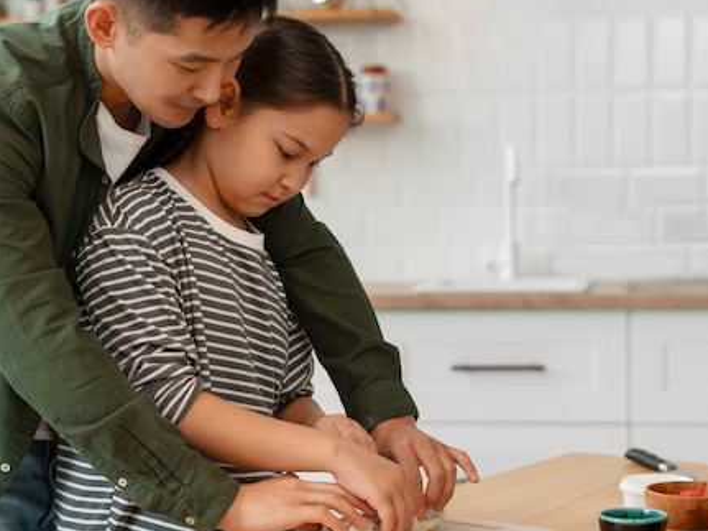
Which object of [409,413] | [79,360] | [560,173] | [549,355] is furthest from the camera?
[560,173]

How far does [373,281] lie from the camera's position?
4278mm

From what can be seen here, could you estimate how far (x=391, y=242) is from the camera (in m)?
4.29

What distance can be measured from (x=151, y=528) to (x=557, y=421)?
2.03 m

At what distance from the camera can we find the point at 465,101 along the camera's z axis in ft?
13.9

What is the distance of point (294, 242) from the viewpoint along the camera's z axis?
6.60ft

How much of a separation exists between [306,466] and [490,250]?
2.69 metres

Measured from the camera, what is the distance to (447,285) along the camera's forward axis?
4036mm

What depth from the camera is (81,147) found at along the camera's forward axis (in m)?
1.70

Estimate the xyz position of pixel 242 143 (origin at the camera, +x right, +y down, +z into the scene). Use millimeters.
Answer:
(-142, -155, 1814)

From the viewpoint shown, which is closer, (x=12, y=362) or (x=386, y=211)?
(x=12, y=362)

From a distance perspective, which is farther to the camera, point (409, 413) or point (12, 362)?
point (409, 413)

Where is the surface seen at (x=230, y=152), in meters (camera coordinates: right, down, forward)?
(-0.16, -0.14, 1.82)

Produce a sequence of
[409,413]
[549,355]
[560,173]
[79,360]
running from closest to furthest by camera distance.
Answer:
[79,360] < [409,413] < [549,355] < [560,173]

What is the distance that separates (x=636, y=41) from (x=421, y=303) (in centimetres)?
114

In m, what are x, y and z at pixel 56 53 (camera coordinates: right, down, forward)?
(-0.36, -0.25, 1.70)

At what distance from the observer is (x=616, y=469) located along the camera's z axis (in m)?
2.05

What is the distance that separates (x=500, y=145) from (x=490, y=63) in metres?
0.25

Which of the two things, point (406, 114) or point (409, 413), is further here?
point (406, 114)

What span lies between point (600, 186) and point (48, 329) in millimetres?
2856

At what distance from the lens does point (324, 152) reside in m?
1.84

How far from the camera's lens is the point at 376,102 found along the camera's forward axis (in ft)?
13.6

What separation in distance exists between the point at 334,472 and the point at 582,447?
2.04 metres
